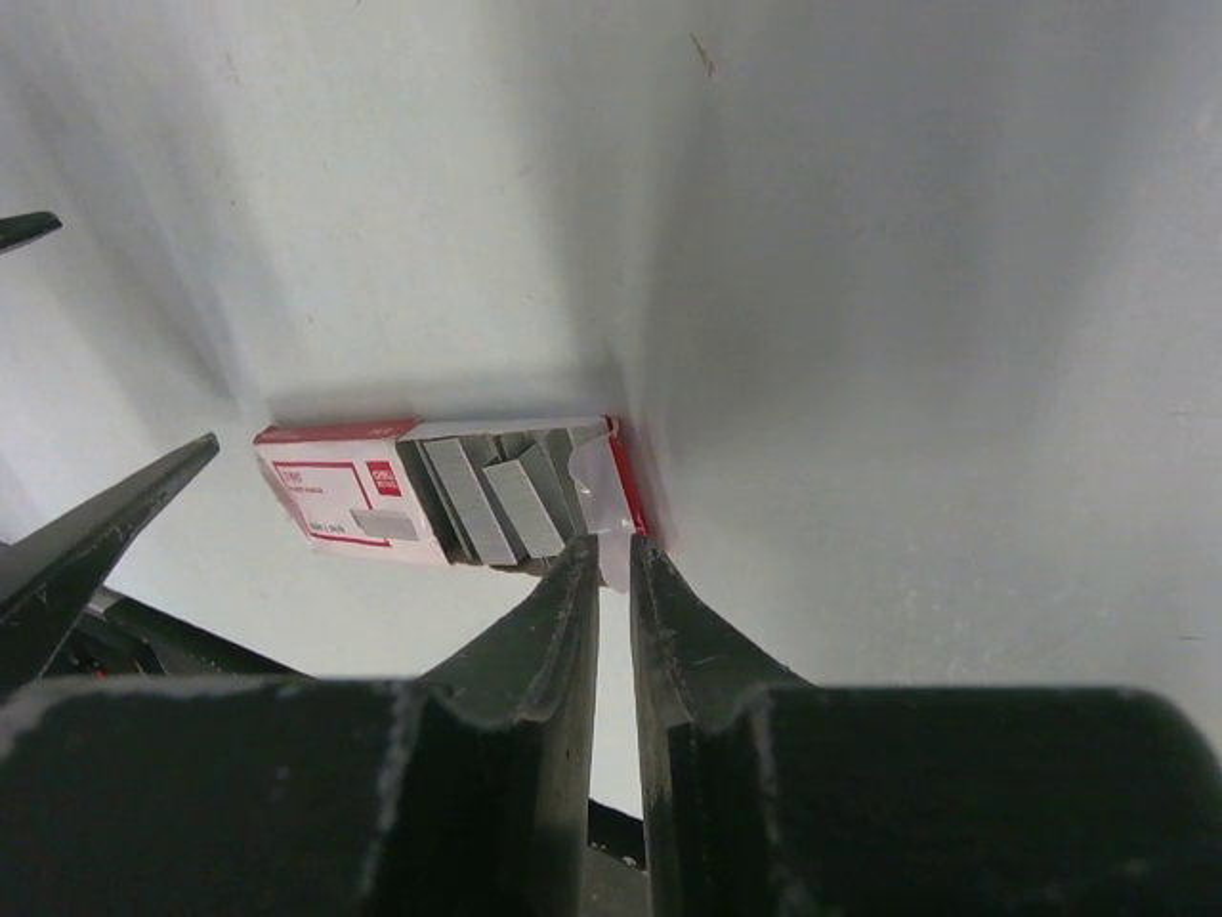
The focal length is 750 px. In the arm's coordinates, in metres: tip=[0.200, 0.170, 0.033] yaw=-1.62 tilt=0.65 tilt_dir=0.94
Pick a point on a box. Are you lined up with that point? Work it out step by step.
Box: at (417, 491)
Where the gripper would land, going straight down: (652, 509)
Offset right in the image ≈ -0.062 m
Offset up in the image ≈ -0.011 m (measured parallel to the ground, though from here the point appears above the landing spot)
Image right, in the arm's axes = (cos(yaw), sin(yaw)) = (cos(-1.62), sin(-1.62)) = (-0.049, -0.999)
Image up, in the arm's axes = (-sin(yaw), cos(yaw)) = (0.999, -0.049)
Move = offset right × image right + offset up × image up = -0.062 × (-0.049, -0.999) + (-0.011) × (0.999, -0.049) = (-0.008, 0.062) m
Goal = tip + move = (0.200, 0.170) + (-0.008, 0.062) = (0.192, 0.232) m
Length of the move = √((-0.008)² + 0.062²) = 0.063 m
Lined up (within 0.02 m)? 0.063 ≥ 0.02, so no
